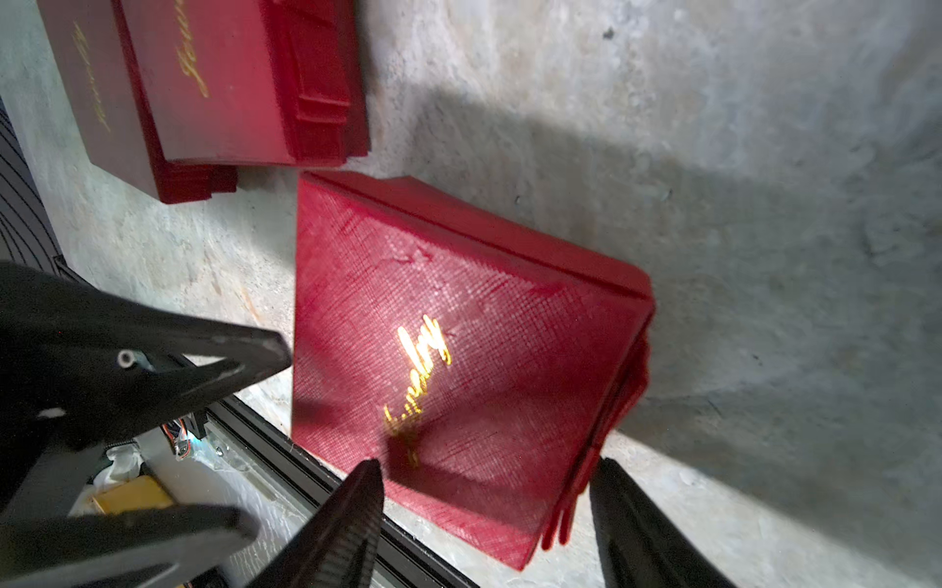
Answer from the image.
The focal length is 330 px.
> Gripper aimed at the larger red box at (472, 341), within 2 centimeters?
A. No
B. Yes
A. No
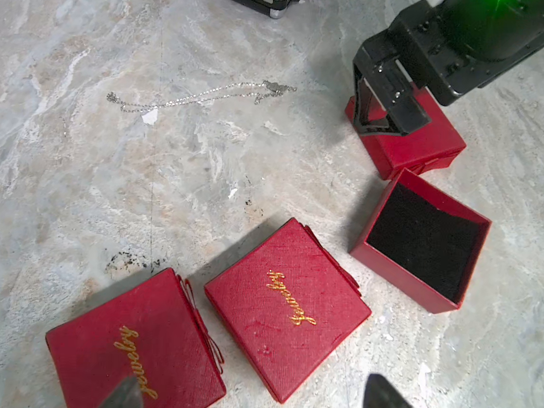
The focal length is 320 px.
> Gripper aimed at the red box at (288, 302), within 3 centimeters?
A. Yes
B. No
B. No
